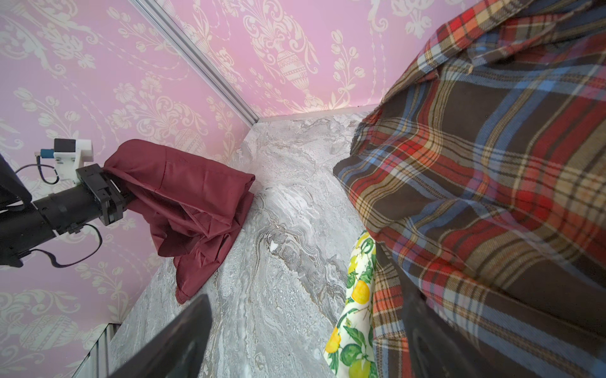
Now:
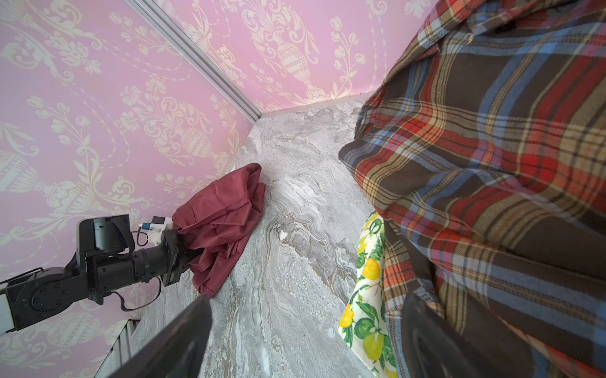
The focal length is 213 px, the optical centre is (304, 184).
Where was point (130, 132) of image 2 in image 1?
[122, 130]
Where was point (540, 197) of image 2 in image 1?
[534, 235]
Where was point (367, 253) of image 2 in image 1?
[358, 274]
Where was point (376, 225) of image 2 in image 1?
[368, 244]
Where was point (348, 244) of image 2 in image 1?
[339, 261]
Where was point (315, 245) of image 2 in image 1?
[305, 259]
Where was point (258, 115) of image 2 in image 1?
[255, 119]
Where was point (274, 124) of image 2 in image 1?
[270, 130]
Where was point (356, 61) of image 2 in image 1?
[355, 75]
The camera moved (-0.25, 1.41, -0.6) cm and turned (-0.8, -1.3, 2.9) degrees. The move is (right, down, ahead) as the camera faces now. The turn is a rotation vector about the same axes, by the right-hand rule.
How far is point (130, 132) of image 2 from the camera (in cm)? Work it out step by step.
In image 1: (122, 130)
Lens distortion: small
Corrected for the turn = (122, 130) rotated by (0.8, 1.3, -2.9) degrees = (127, 137)
Shift in y = 137 - 132 = 5 px, too small to triangulate
Depth by eye ≈ 58.2 cm
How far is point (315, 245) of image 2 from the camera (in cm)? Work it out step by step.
In image 1: (305, 259)
Lens distortion: small
Corrected for the turn = (305, 259) rotated by (0.8, 1.3, -2.9) degrees = (314, 255)
Shift in y = 255 - 245 = 10 px
Pixels from centre = 255 - 184 = 71 px
Depth = (focal length × move down - pixels from centre × move ahead) / shift = (213 × 1.41 - 71 × (-0.6)) / 10 = (300.33 - (-42.6)) / 10 = 342.93 / 10 = 34.3 cm
